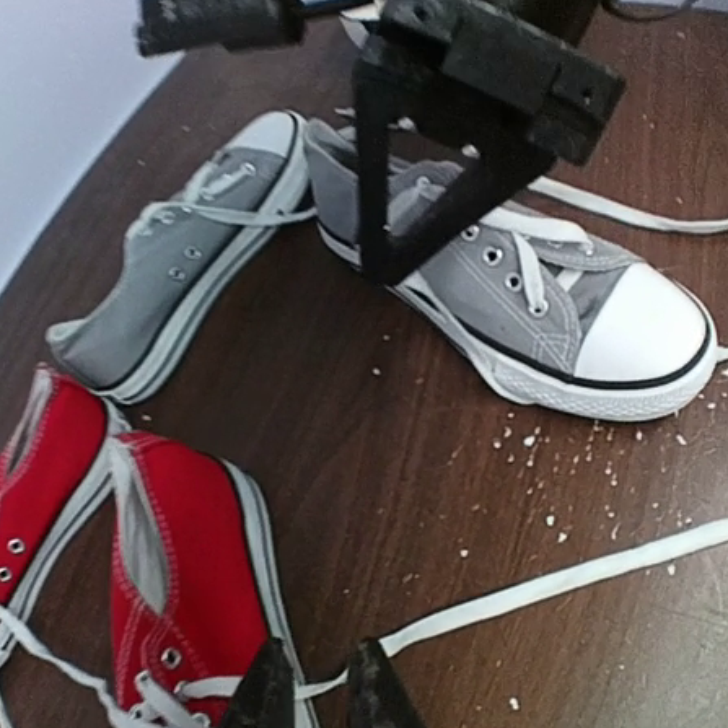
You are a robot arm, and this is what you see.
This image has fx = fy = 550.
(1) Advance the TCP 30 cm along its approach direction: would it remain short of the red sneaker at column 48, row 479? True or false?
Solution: false
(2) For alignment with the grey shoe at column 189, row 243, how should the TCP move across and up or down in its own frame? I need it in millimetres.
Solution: 83 mm to the left, 27 mm up
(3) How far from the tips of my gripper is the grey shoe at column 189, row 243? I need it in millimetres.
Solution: 289 mm
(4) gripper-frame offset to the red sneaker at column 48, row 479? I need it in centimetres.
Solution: 15.6 cm to the left, 8.4 cm down, 17.2 cm forward
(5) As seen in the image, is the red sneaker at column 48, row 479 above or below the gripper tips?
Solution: above
